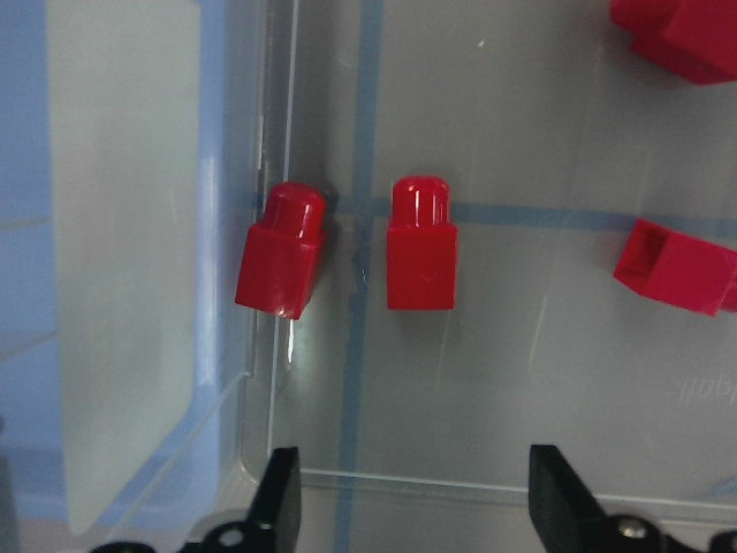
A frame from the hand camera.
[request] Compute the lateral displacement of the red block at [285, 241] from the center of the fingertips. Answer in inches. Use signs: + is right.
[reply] -2.0
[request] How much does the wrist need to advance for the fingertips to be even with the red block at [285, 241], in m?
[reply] 0.081
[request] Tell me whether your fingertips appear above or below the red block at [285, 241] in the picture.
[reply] below
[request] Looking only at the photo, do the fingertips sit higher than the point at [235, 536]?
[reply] yes
